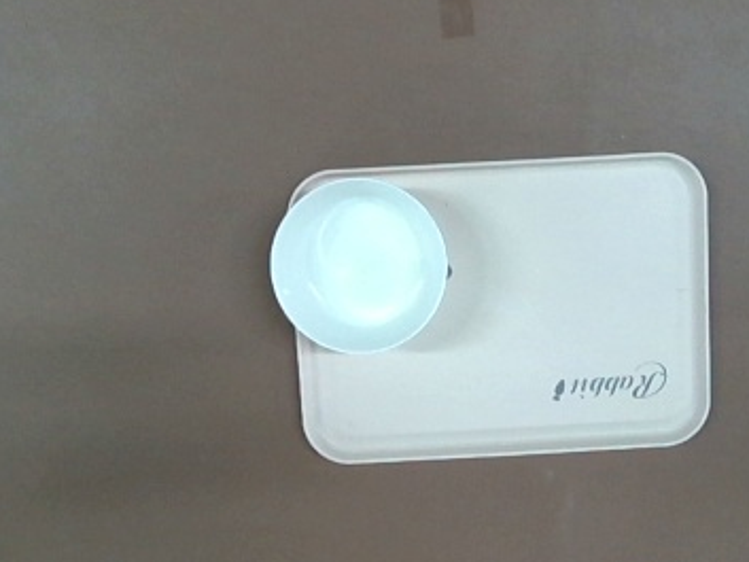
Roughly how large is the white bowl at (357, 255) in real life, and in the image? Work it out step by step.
True span ≈ 12.2 cm
Opposite edges: (358, 179), (358, 353)
Span in the image = 353 − 179 = 174 px
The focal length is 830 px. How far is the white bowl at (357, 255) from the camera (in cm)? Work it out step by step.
Distance from the camera = focal length × true span / span in the image = 830 × 12.2 / 174 = 58.2 cm
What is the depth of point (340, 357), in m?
0.618
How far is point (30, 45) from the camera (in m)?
0.591
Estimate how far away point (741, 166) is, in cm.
60.4
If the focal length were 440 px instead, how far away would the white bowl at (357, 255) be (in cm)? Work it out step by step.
Distance from the camera = focal length × true span / span in the image = 440 × 12.2 / 174 = 30.9 cm
